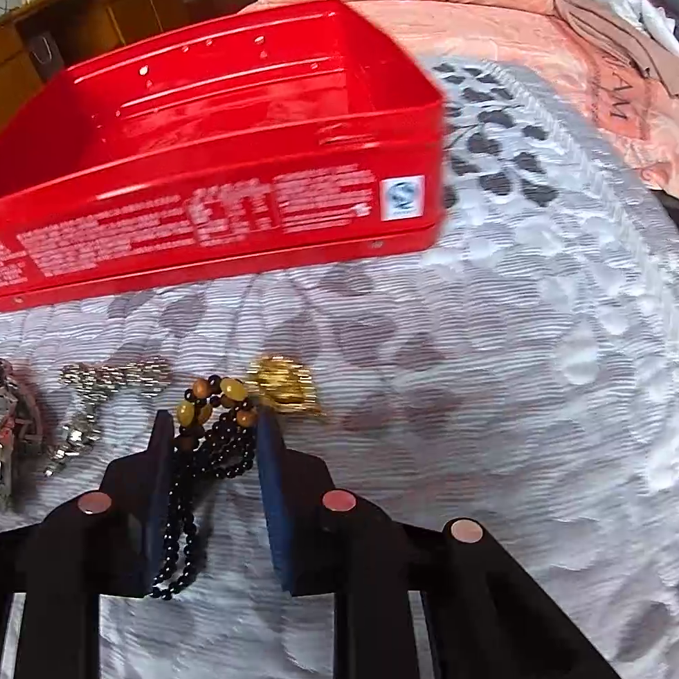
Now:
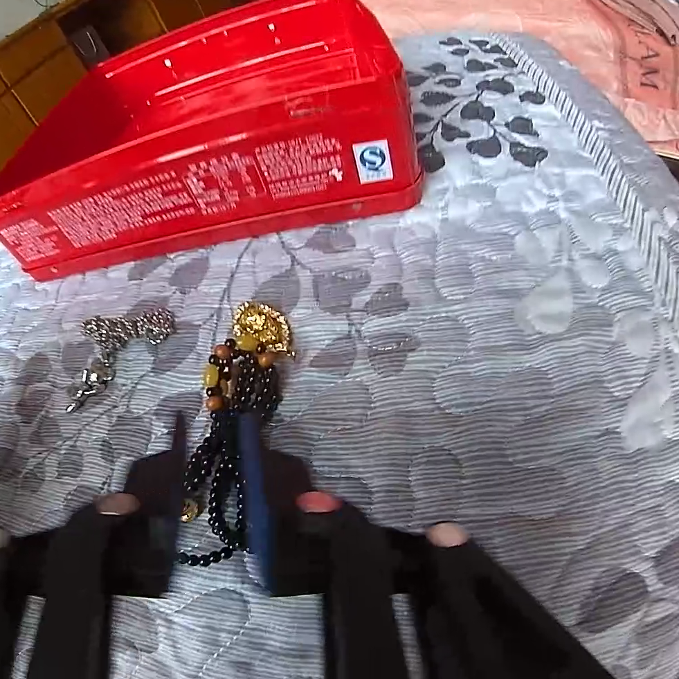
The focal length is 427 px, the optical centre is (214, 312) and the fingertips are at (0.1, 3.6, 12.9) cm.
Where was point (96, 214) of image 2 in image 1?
[75, 240]
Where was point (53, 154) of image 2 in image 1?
[17, 165]
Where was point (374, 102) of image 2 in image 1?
[417, 133]
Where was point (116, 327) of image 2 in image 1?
[102, 378]
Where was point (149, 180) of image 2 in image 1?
[145, 205]
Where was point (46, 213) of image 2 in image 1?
[15, 236]
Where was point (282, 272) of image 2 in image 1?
[294, 316]
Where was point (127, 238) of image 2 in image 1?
[108, 269]
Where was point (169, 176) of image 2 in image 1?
[170, 201]
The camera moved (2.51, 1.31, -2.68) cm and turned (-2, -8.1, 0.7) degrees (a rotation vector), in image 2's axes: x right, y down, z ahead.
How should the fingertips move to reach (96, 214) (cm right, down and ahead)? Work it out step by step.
In image 1: (75, 240)
Lens distortion: small
Without the rotation = (75, 240) rotated by (2, 8.1, -0.7) degrees = (138, 229)
Shift in x = 138 - 96 = 42 px
Pixels from centre = 138 - 214 = -76 px
Depth = (focal length × move right - pixels from centre × move ahead) / shift = (427 × 2.51 - (-76) × (-2.68)) / 42 = (1071.77 - 203.68) / 42 = 868.09 / 42 = 20.7 cm
Right of the camera ≈ -6.0 cm
Down from the camera ≈ -5.0 cm
From the fingertips = (right, down, depth) - fingertips = (-6.0, -5.0, 20.7) - (0.1, 3.6, 12.9) = (-6.1, -8.6, 7.8) cm
Between the fingers? no
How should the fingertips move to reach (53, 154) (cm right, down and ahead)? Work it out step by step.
In image 1: (17, 165)
Lens distortion: too large to triangulate
Depth by eye ≈ 29.4 cm
Right of the camera ≈ -12.4 cm
Down from the camera ≈ -12.1 cm
From the fingertips = (right, down, depth) - fingertips = (-12.4, -12.1, 29.4) - (0.1, 3.6, 12.9) = (-12.5, -15.7, 16.5) cm
Between the fingers? no
